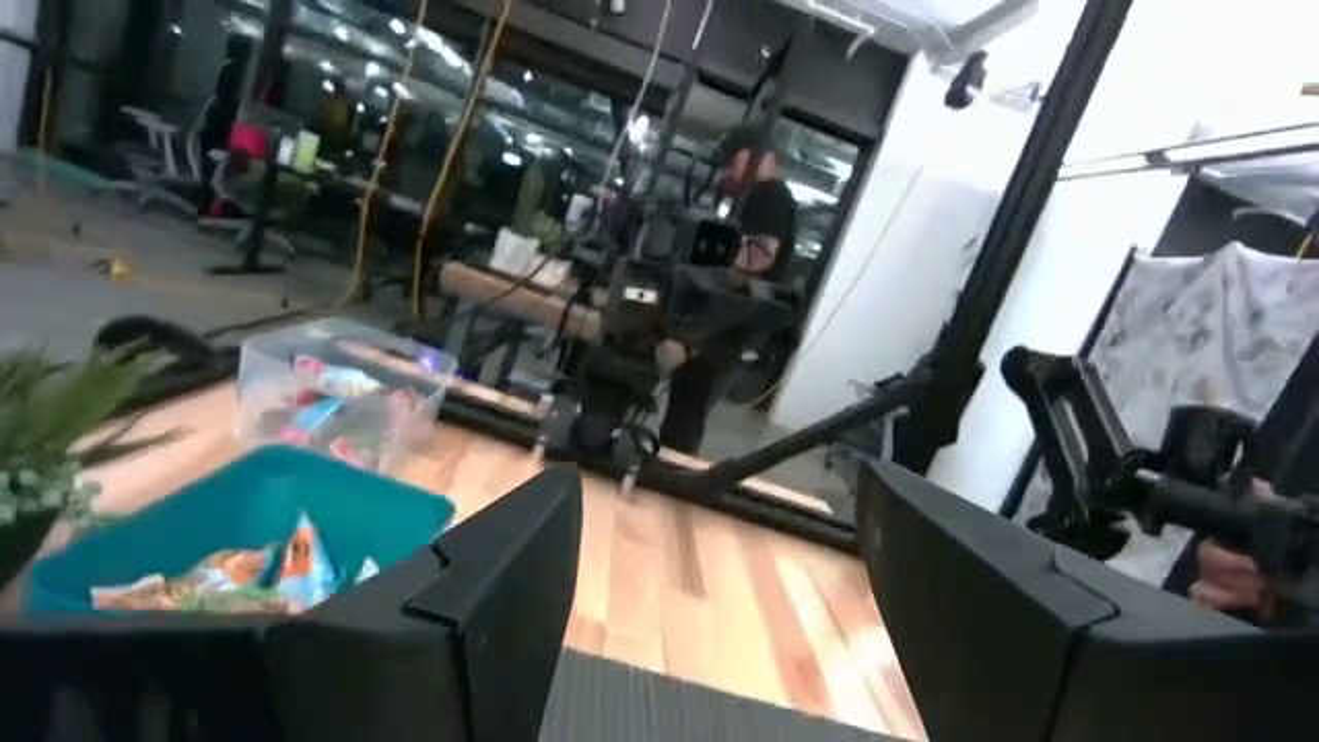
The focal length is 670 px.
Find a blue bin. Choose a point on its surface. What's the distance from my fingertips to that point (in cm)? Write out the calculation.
Where the fingertips would meet: pixel (725, 494), depth ≈ 11.0 cm
Blue bin: pixel (378, 516), depth ≈ 43.0 cm
Forward = object depth - fingertip depth = 43.0 - 11.0 = 32.0 cm
Right of the fingertips ≈ -19.5 cm
Down from the fingertips ≈ 7.1 cm
Total distance = √(forward² + right² + down²) = √(32.0² + (-19.5)² + 7.1²) = 38.1 cm
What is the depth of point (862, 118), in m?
4.289
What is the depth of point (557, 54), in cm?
400.5
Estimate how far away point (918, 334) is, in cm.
430.7
